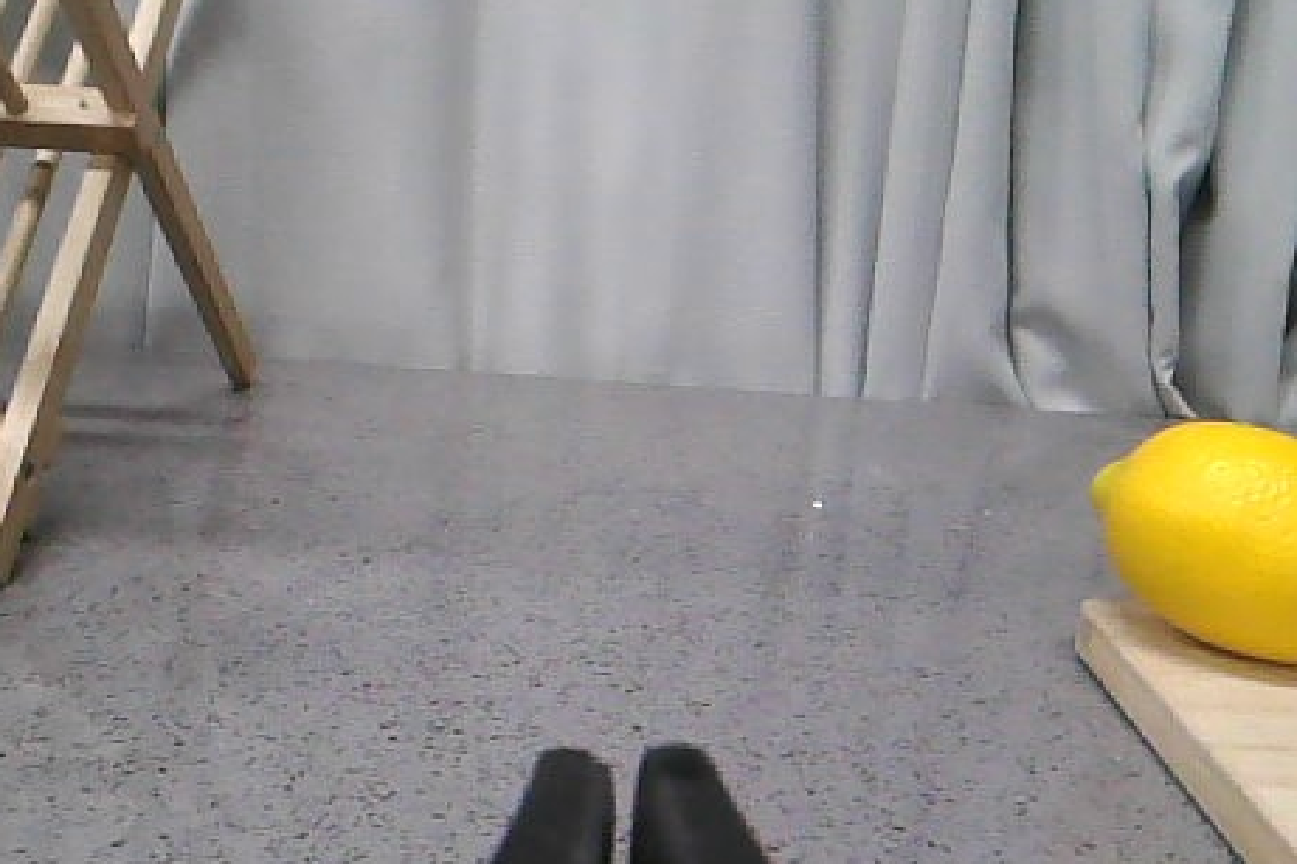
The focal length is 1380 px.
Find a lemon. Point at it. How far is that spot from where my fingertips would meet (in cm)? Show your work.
Where the fingertips would meet: at (621, 847), depth ≈ 11.6 cm
Lemon: at (1247, 530), depth ≈ 37.7 cm
Forward = object depth - fingertip depth = 37.7 - 11.6 = 26.1 cm
Right of the fingertips ≈ 16.8 cm
Down from the fingertips ≈ -1.2 cm
Straight-line distance = sqrt(forward^2 + right^2 + down^2) = sqrt(26.1^2 + 16.8^2 + (-1.2)^2) = 31.1 cm
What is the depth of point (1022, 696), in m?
0.41
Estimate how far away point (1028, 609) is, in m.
0.48
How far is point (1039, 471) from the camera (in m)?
0.65
